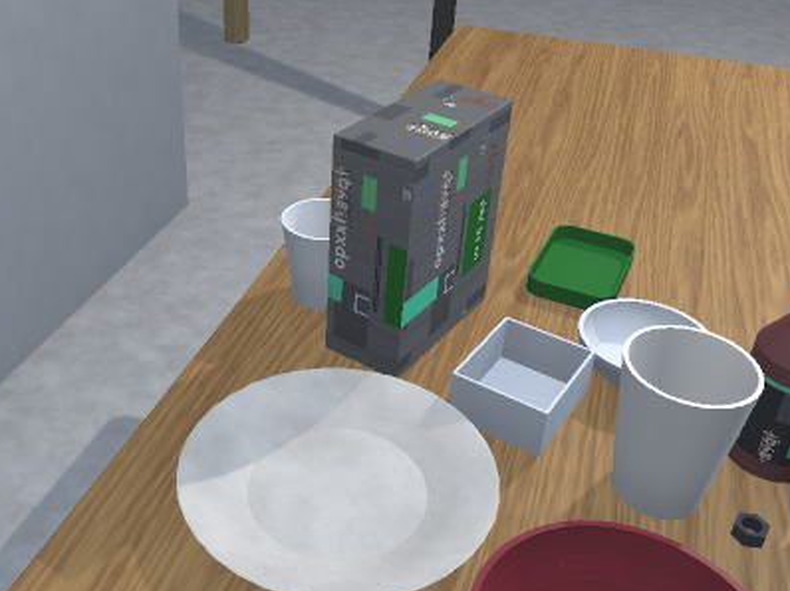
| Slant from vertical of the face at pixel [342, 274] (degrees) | 0 |
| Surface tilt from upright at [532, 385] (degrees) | 90 |
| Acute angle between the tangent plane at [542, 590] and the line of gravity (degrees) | 38 |
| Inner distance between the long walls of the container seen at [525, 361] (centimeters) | 6.8 |
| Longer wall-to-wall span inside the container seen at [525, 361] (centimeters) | 8.3 |
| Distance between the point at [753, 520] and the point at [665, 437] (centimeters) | 9.6 |
